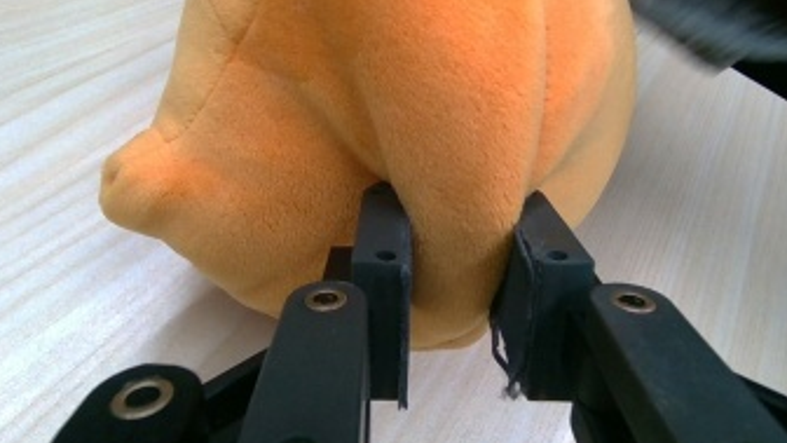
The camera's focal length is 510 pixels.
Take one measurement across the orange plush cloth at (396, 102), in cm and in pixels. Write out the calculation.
Physical size ≈ 10.4 cm
Edge pixels: (186, 10), (600, 191)
Apparent size = √((600 - 186)² + (191 - 10)²) = 452 px
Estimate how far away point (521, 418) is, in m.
0.160
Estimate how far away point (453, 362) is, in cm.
16.5
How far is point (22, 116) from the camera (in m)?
0.177
